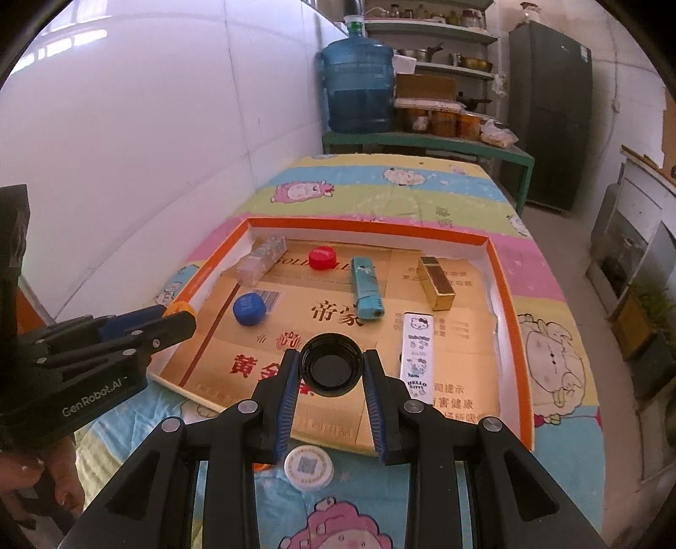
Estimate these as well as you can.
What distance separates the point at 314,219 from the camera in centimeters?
30.2 cm
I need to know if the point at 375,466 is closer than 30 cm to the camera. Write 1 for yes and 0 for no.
1
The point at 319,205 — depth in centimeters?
40.8 cm
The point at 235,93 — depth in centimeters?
36.7 cm
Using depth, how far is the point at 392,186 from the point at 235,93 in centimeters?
35.5 cm
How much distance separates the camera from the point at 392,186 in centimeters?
44.8 cm
